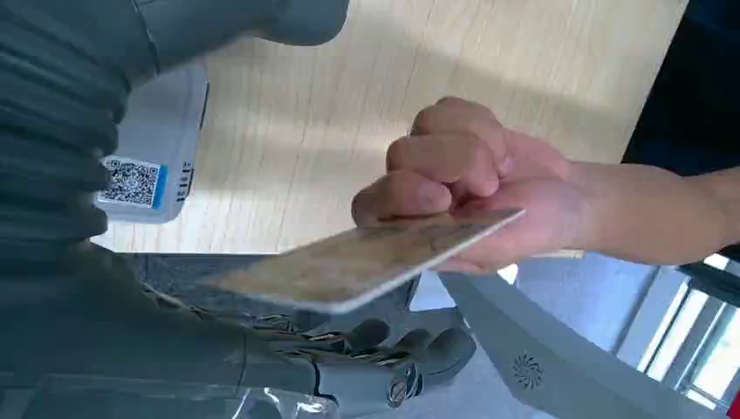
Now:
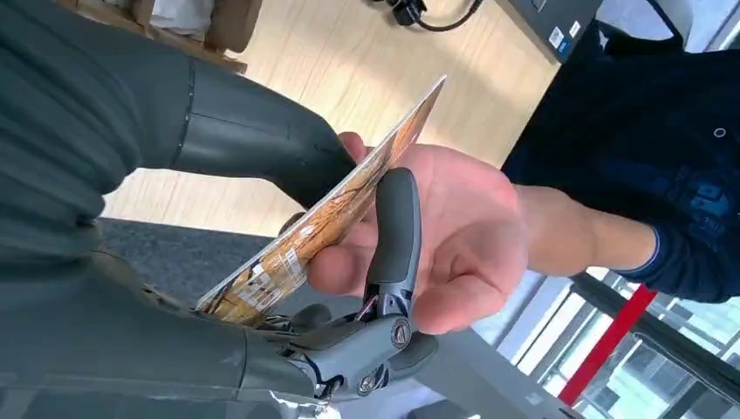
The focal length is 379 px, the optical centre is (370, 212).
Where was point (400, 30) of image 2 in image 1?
out of view
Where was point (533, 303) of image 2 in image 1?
[644, 306]
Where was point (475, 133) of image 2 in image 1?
[596, 103]
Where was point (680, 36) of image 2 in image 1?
out of view
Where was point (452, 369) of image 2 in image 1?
[582, 394]
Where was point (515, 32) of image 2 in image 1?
out of view
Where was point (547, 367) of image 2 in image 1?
[678, 380]
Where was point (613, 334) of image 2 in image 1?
out of view
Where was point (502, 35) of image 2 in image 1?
out of view
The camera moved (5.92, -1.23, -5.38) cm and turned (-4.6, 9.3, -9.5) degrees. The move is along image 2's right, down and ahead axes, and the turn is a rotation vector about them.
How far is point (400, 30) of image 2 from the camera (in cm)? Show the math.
In image 1: out of view, so can't triangulate
Depth by eye ≈ 33.6 cm
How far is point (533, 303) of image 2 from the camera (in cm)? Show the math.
In image 1: (644, 306)
Lens distortion: small
Without the rotation = (644, 306) rotated by (4.6, -9.3, 9.5) degrees = (541, 302)
Disparity in x = 541 - 533 = 8 px, too small to triangulate
Depth by eye ≈ 304.6 cm
